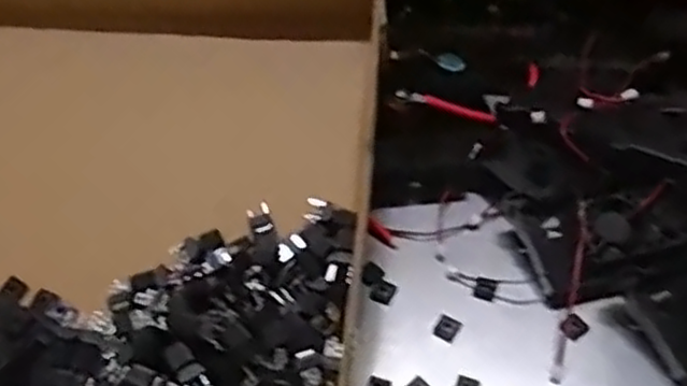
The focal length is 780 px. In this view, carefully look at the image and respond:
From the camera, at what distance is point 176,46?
2.412 feet

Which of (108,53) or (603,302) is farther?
(108,53)

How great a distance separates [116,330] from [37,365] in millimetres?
50

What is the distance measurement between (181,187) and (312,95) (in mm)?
170

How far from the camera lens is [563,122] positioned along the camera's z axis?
508mm

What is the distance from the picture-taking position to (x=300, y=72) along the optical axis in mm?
822

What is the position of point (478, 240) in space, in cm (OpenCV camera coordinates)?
(8.9, 3.1, 51.6)

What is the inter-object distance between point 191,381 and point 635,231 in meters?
0.274

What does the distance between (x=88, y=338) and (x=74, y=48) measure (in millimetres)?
312

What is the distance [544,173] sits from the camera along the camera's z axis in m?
0.515

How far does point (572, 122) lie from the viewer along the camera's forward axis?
508 millimetres

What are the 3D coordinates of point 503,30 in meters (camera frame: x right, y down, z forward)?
(0.124, -0.126, 0.602)

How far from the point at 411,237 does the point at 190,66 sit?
34.4 cm

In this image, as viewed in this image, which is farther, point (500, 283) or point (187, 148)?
point (187, 148)

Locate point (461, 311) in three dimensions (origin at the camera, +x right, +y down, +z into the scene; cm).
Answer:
(7.1, 7.1, 47.7)

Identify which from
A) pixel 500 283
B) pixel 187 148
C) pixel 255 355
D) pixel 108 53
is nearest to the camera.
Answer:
pixel 255 355

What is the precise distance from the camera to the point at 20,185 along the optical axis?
27.19 inches

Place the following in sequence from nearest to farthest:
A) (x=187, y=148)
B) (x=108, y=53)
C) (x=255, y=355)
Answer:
(x=255, y=355) < (x=108, y=53) < (x=187, y=148)

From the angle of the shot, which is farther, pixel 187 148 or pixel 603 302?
pixel 187 148

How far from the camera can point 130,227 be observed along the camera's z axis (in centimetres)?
79.0

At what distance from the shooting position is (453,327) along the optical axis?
469 mm

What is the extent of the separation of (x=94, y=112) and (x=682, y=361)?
527 mm

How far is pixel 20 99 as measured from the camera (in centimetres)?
65.8
